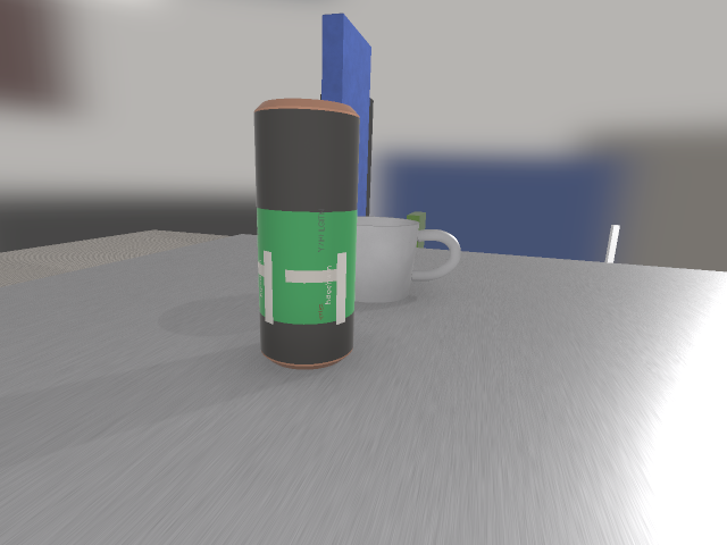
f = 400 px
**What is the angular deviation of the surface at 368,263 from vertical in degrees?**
5

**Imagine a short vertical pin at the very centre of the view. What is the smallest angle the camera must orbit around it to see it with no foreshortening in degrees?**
13

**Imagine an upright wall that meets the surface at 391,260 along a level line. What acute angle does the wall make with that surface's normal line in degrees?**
85

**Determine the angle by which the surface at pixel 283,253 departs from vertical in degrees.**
0

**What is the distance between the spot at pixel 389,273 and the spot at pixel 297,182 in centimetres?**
15

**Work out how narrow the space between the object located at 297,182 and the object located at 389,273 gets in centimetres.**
7

